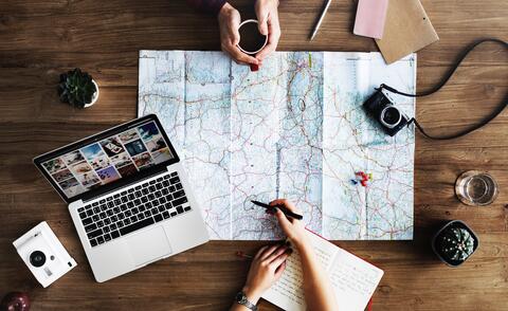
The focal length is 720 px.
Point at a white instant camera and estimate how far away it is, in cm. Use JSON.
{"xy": [43, 254], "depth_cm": 183.5}
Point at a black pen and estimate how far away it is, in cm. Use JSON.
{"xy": [279, 207], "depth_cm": 184.9}
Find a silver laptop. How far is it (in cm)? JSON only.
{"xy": [127, 197], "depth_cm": 184.7}
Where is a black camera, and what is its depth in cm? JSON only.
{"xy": [385, 112], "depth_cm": 185.1}
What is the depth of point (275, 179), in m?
1.873
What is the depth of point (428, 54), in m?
1.875
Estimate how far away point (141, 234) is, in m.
1.851
